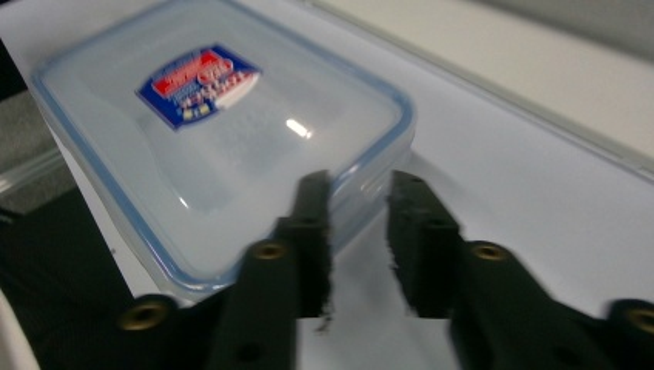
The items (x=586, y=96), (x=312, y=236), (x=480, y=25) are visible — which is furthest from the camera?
(x=480, y=25)

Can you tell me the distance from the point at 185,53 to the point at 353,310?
0.16 m

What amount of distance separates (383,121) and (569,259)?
12.0cm

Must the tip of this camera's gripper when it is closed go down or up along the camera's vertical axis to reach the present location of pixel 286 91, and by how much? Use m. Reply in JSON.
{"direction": "up", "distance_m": 0.052}

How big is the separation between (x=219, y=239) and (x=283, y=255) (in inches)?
2.40

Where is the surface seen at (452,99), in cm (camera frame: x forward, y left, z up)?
(23.9, -9.0, 6.1)

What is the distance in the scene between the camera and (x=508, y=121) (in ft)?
0.73

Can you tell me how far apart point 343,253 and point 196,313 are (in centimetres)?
12.6

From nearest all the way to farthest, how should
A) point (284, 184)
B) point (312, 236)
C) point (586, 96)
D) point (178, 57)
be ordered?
point (312, 236)
point (284, 184)
point (178, 57)
point (586, 96)

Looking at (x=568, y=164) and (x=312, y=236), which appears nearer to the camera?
(x=312, y=236)

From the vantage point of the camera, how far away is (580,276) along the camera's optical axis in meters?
0.16

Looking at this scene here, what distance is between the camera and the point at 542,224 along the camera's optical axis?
0.18 metres

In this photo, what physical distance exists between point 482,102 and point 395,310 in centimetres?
15.8

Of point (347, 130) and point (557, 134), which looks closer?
point (347, 130)

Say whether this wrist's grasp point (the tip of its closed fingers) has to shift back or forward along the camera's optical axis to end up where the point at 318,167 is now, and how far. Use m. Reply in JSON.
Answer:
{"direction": "forward", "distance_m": 0.025}

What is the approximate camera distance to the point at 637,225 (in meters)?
0.17

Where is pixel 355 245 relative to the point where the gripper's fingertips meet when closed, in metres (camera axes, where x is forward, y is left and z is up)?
(0.071, -0.007, -0.027)

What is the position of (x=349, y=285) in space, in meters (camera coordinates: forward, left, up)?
(0.172, -0.012, -0.052)

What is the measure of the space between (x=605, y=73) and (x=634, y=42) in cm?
4.3

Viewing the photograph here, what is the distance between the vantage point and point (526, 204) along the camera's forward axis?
18.8 cm

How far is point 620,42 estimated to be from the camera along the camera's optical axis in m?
0.23

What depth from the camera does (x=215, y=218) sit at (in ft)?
0.44

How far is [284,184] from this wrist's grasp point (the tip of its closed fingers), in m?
0.04

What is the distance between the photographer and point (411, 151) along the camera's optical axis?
215mm

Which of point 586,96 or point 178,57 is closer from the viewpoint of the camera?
point 178,57

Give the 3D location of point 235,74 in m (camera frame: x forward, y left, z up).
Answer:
(0.171, 0.047, 0.056)

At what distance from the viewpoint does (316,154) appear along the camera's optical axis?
14.5 centimetres
